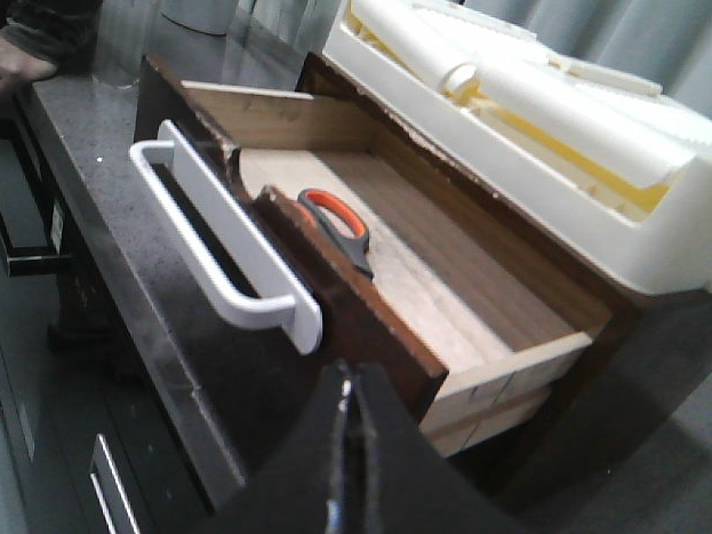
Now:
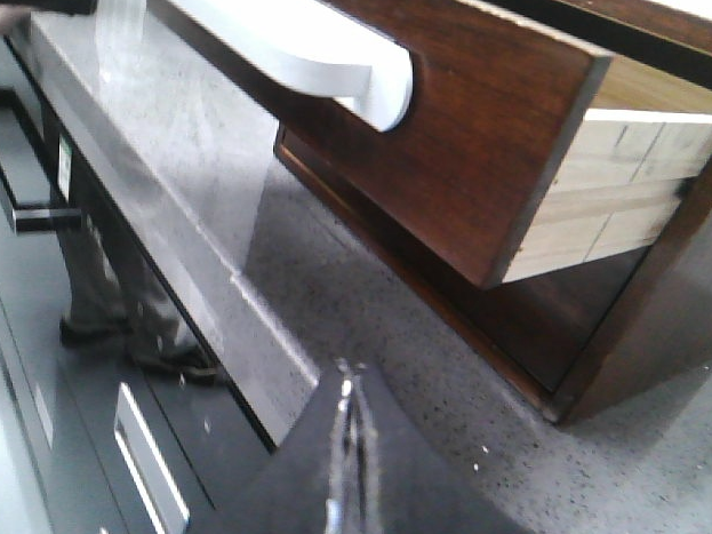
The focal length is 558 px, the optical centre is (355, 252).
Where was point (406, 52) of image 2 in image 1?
[318, 304]
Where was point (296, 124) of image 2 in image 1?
hidden
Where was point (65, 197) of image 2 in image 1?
[56, 249]
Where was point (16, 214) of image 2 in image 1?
[10, 259]
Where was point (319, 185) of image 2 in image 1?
hidden
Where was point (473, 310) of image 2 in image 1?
hidden
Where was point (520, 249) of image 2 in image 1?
hidden
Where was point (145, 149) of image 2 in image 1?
[129, 245]
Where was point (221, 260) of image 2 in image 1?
[185, 372]
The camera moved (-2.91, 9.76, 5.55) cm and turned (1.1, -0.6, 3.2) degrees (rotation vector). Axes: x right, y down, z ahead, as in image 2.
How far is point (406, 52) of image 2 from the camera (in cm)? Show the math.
Same point in image 1: (318, 304)
Lens distortion: small
With the camera's turn undone = (318, 304) rotated by (-1.1, 0.6, -3.2) degrees = (327, 317)
Shift in y = 317 - 52 = 265 px
Pixels from centre = 317 - 252 = 65 px
Depth = (focal length * move down - pixels from centre * move ahead) / shift = (558 * 9.76 - 65 * 5.55) / 265 = (5446.08 - 360.75) / 265 = 5085.33 / 265 = 19.2 cm
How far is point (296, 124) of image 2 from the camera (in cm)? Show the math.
Same point in image 1: hidden, so can't triangulate
Depth by eye: about 25.6 cm
